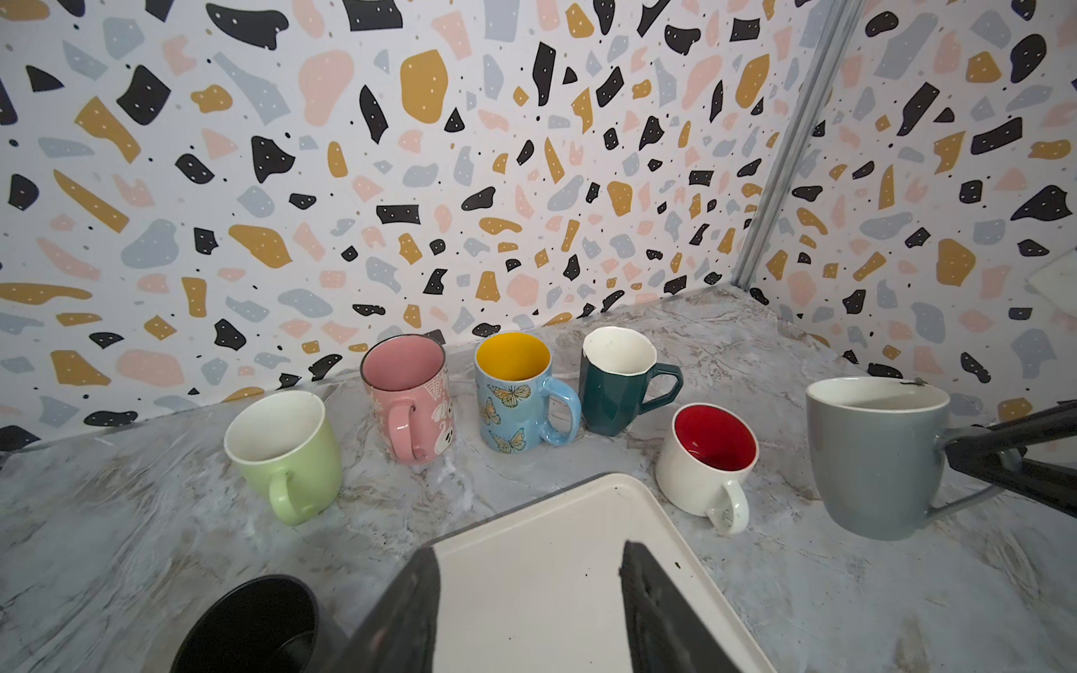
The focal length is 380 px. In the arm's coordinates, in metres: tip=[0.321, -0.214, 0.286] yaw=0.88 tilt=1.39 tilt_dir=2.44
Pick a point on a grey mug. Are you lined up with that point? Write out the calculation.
Grey mug: pixel (874, 460)
Where the gripper would land if lowered vertically: below the image
Error right in the image ≈ 0.249 m
Error up in the image ≈ 0.121 m
Image right, in the arm's axes = (cos(yaw), sin(yaw)) = (cos(0.88), sin(0.88)) = (0.637, 0.771)
Image up, in the arm's axes = (-sin(yaw), cos(yaw)) = (-0.771, 0.637)
Move = error right · image right + error up · image up = 0.249 · (0.637, 0.771) + 0.121 · (-0.771, 0.637) = (0.065, 0.269) m
Target = tip + move = (0.321, -0.214) + (0.065, 0.269) = (0.386, 0.055) m
Distance to move = √(0.065² + 0.269²) = 0.277 m
Lined up (within 0.02 m)? 0.277 ≥ 0.02, so no
